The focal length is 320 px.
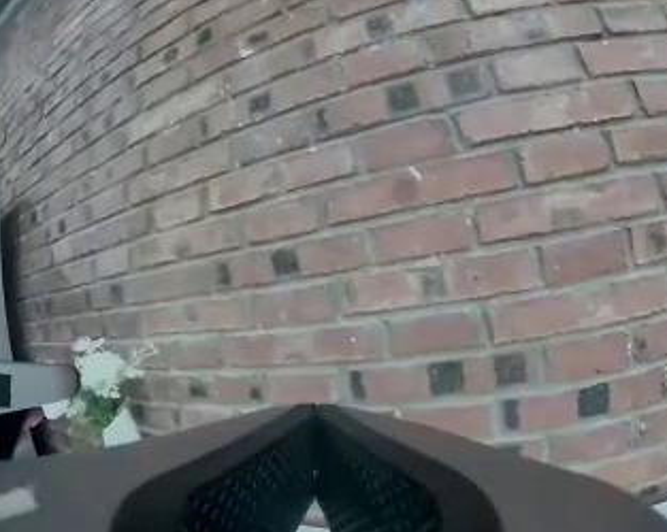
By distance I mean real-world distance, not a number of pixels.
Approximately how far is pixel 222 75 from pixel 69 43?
64.0 cm

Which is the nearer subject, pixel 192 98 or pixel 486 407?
pixel 486 407

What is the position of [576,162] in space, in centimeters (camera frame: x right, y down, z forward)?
(28.3, -11.8, 31.5)

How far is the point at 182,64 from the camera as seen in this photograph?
478 mm

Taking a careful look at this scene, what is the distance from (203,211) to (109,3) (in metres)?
0.679

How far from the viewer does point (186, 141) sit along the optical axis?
1.559ft

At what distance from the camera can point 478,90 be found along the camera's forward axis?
345mm

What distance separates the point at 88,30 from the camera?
0.581 metres

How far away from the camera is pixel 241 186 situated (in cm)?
44.4

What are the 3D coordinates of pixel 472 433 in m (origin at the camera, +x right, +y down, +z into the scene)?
(0.172, 0.207, 0.360)

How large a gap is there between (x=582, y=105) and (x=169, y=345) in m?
0.687

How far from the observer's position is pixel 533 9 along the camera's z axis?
0.313m

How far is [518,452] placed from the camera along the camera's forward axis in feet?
1.121

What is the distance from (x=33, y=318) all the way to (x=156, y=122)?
2.118 ft

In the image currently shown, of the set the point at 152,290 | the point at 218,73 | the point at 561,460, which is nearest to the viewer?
the point at 561,460

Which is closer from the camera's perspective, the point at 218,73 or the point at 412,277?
the point at 412,277

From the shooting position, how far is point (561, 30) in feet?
1.002

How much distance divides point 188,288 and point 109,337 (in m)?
0.245

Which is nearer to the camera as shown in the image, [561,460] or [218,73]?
[561,460]

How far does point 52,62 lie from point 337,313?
1057 millimetres

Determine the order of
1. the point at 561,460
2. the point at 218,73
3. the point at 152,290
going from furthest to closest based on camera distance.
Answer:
1. the point at 152,290
2. the point at 218,73
3. the point at 561,460

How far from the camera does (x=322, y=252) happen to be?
1.348 feet

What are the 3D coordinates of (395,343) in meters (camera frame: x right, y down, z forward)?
(0.076, 0.095, 0.387)
